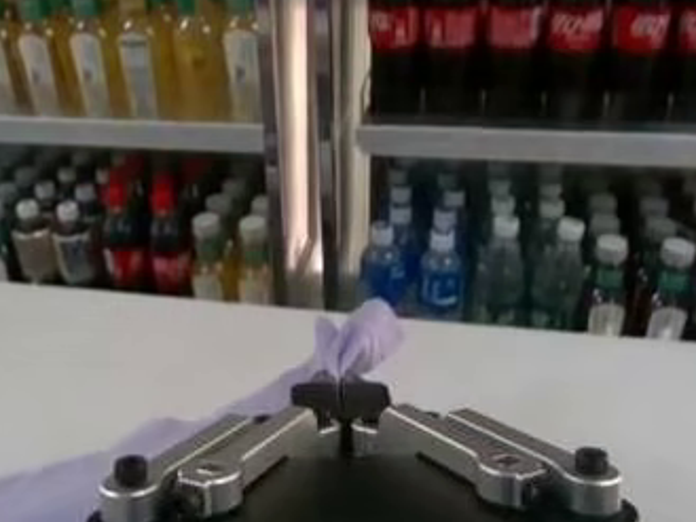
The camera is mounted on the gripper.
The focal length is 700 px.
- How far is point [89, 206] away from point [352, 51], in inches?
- It comes to 18.4in.
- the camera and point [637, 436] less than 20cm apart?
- nope
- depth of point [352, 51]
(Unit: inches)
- Roughly 34.2in from the viewpoint.
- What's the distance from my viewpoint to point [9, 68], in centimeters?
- That's 92.5cm.
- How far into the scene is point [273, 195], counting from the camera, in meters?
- About 0.827m from the camera.
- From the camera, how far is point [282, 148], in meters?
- It's 0.793m away.
